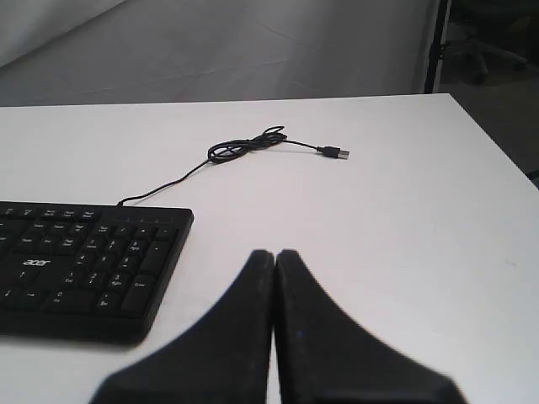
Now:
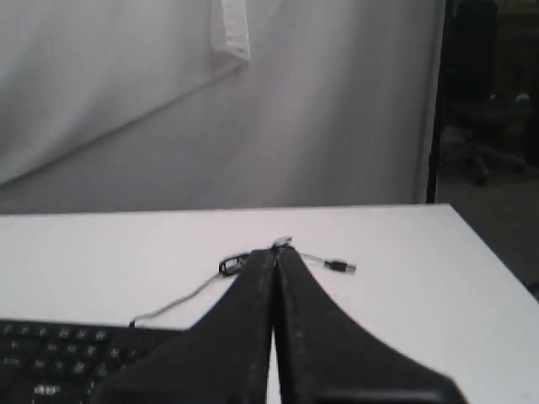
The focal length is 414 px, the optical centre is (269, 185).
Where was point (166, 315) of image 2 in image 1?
[155, 196]
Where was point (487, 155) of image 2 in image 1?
[488, 53]
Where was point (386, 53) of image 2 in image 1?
out of view
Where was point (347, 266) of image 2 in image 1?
[340, 151]
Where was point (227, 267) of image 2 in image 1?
[217, 153]
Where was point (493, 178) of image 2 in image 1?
[492, 77]
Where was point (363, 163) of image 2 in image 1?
[360, 55]
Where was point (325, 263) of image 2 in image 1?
[317, 148]
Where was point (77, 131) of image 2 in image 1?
[50, 17]
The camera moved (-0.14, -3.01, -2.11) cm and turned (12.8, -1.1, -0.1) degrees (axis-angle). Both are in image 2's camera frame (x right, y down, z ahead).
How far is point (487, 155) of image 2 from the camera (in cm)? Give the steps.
Same point in image 1: (488, 53)
Lens distortion: small
With the camera's turn undone = (488, 53) rotated by (-12.8, 1.1, 0.1) degrees = (488, 149)
Disparity in y = 149 - 155 = -6 px, too small to triangulate
Estimated depth ≈ 272.6 cm
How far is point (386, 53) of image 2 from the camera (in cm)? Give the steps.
Same point in image 1: out of view, so can't triangulate
Estimated depth ≈ 106.3 cm
